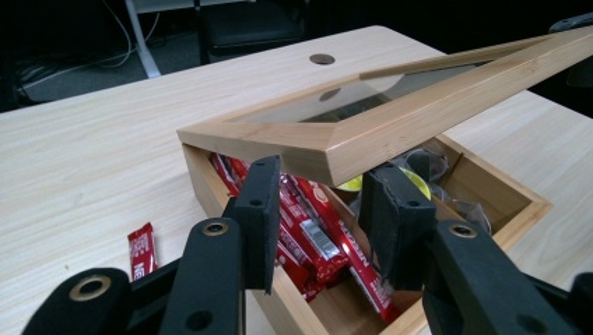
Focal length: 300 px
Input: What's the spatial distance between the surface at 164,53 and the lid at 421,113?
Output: Roughly 2.223 meters in a straight line.
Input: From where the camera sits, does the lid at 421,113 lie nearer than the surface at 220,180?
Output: yes
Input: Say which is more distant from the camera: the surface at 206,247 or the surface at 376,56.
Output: the surface at 376,56
